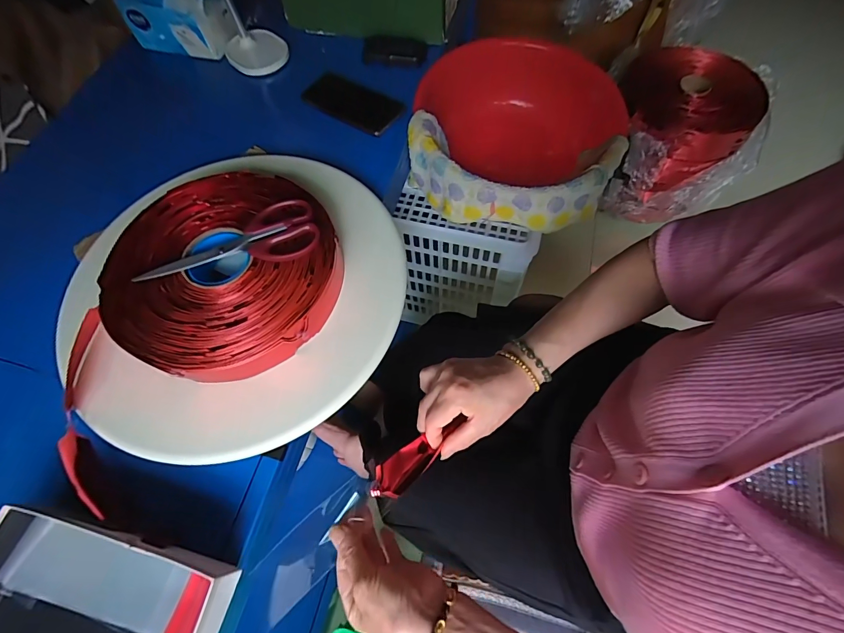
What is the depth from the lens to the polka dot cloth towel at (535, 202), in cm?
59.9
